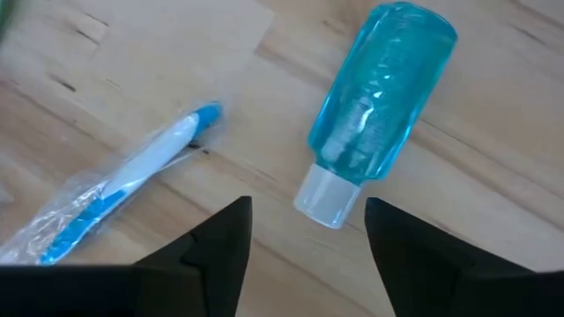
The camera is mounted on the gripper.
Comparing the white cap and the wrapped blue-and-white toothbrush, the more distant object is the wrapped blue-and-white toothbrush.
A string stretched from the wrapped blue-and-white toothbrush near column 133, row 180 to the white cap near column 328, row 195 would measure 3.6 inches.
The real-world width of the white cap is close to 0.9 inches.
